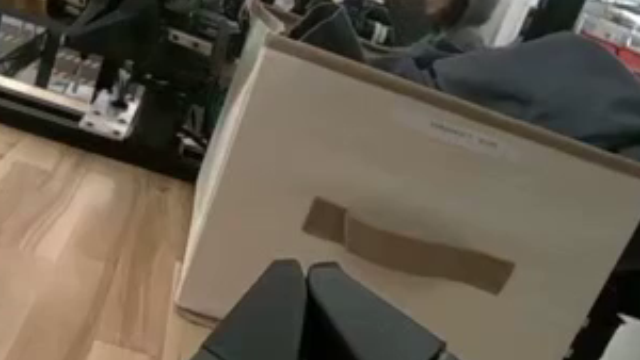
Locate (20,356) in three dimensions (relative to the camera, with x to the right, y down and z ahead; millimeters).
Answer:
(-173, 102, 380)

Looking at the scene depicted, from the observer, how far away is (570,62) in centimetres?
56.6

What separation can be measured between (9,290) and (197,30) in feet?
0.890

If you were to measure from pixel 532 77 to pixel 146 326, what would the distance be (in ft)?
1.148

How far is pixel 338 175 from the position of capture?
44.3 cm

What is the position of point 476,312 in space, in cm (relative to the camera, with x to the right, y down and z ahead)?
(10.6, 9.1, 49.1)

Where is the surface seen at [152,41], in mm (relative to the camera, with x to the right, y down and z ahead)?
(-144, -119, 578)

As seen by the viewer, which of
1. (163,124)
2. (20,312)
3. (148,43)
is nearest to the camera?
(20,312)

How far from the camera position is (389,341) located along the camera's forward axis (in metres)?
0.077

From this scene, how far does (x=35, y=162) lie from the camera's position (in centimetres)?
64.4

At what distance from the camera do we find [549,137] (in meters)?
0.462

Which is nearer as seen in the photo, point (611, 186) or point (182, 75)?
point (611, 186)

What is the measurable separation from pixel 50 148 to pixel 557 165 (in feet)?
1.608

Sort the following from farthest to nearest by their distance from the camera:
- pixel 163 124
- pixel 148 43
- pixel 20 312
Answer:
pixel 163 124, pixel 148 43, pixel 20 312

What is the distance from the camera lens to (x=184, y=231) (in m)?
0.626

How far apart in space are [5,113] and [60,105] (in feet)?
0.292

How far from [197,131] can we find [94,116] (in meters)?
0.125

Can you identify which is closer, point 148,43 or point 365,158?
point 365,158

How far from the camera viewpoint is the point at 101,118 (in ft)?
2.566

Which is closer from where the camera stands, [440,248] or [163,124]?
[440,248]

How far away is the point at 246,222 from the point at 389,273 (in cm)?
10.4

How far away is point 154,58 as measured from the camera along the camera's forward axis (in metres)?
0.585

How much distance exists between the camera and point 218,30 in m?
0.580
